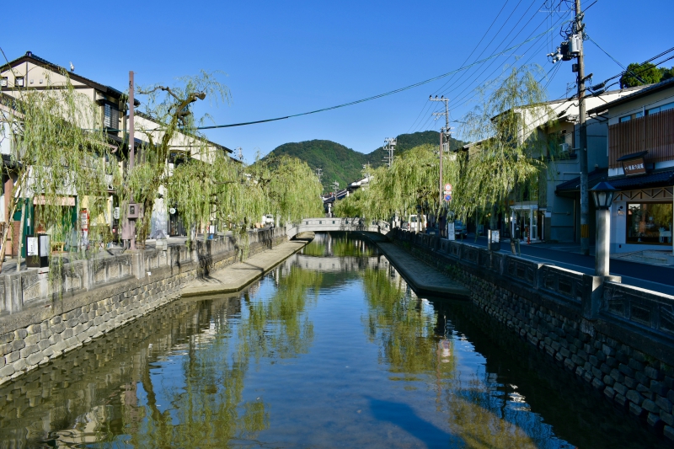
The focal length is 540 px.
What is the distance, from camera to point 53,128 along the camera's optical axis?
12719 mm

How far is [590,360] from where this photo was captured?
11.9 metres

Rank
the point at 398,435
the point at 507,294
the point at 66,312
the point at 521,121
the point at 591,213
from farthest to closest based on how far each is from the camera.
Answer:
the point at 591,213, the point at 521,121, the point at 507,294, the point at 66,312, the point at 398,435

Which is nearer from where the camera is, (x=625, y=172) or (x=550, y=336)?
(x=550, y=336)

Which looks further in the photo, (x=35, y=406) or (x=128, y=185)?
(x=128, y=185)

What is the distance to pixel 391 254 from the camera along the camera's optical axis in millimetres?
44000

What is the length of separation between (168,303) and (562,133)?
29.7 meters

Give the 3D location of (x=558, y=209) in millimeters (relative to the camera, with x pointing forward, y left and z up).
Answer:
(38062, -15626, 1071)

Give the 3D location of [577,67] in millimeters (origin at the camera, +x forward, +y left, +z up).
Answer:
(25047, -11183, 7286)

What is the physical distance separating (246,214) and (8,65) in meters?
14.9

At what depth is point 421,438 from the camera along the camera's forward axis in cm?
941

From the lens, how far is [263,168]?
148ft

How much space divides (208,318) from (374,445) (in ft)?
40.1

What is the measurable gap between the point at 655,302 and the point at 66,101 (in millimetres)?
13959

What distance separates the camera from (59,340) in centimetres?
1377

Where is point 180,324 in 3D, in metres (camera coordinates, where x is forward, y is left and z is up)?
(18.81, 5.46, -3.50)

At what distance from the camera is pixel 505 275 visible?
19.0 m

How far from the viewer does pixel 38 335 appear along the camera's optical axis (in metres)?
12.7

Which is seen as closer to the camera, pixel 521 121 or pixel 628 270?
pixel 628 270

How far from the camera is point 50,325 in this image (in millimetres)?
13305

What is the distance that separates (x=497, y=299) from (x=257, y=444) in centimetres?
1297

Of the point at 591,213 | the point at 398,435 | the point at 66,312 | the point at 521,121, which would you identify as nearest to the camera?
the point at 398,435

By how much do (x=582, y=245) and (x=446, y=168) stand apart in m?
15.2
